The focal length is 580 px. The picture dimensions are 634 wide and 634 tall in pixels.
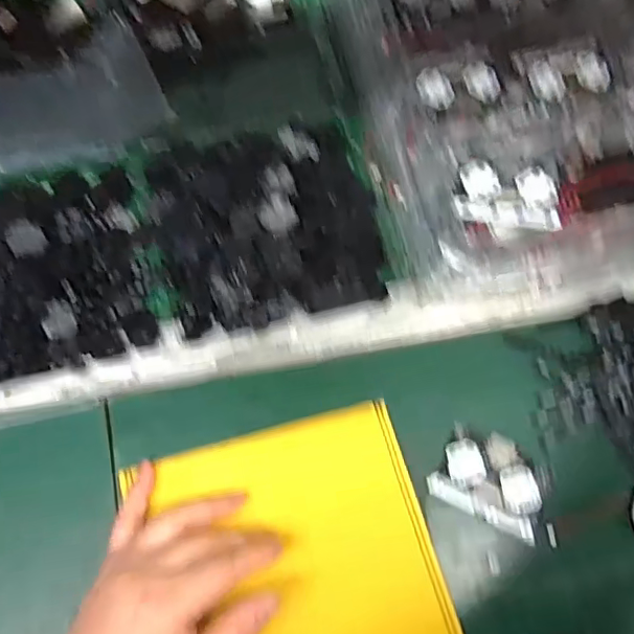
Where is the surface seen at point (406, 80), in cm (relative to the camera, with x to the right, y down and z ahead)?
(5.8, -15.6, 40.6)

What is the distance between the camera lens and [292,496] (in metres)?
0.349

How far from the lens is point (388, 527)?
1.147 feet

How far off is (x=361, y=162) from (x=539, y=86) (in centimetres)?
12.7

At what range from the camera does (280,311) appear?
384mm

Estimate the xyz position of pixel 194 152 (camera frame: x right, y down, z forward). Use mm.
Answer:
(-86, -113, 407)

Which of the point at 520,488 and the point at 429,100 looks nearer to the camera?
the point at 520,488

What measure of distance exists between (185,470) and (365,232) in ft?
0.647

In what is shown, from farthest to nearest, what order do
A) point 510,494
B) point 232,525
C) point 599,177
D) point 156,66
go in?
point 156,66 > point 599,177 > point 510,494 > point 232,525

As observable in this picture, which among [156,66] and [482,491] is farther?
[156,66]

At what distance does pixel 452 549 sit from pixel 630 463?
5.02 inches

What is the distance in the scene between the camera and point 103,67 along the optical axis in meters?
0.443

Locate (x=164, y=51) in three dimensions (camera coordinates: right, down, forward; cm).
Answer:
(-11.7, -20.0, 45.1)

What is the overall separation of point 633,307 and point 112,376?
34.9 cm

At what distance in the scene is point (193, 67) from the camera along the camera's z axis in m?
0.451

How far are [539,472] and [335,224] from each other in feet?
0.672

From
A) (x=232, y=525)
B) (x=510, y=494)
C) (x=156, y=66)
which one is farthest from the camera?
(x=156, y=66)

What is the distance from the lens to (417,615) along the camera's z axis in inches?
13.12

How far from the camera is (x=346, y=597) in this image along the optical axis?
337mm

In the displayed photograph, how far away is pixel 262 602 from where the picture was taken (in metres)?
0.291

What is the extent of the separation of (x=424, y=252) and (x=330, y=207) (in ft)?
0.238

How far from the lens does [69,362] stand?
36.0cm

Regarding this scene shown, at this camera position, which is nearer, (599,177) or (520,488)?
(520,488)
